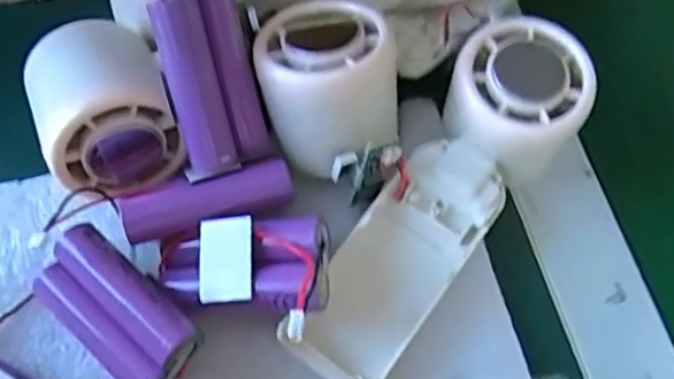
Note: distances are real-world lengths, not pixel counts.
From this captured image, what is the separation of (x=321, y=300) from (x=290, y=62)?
9.0cm

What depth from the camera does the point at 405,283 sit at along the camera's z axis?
27.6 cm

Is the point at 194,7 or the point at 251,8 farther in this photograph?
the point at 251,8

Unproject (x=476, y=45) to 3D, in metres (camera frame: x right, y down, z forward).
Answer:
(0.057, -0.059, 0.285)

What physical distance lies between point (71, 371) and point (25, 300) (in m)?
0.035

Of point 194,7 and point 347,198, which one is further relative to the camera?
point 347,198

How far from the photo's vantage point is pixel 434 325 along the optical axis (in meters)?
0.277

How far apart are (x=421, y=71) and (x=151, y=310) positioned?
0.502 feet

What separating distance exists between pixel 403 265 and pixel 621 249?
101 millimetres

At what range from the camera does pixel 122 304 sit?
25.3cm

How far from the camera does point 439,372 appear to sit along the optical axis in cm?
27.3

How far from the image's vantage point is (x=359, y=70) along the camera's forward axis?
0.857 ft

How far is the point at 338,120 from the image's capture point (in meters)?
0.268

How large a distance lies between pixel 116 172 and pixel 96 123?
1.26 inches

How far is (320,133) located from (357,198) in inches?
1.37

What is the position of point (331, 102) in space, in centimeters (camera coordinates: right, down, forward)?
(-0.2, -3.3, 26.2)

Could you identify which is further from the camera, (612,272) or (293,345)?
(612,272)

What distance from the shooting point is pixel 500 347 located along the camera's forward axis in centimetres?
27.7

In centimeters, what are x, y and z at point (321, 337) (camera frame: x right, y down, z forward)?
(-0.6, 5.6, 26.4)

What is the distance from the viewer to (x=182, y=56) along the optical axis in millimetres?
265

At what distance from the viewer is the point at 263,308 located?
26.1cm
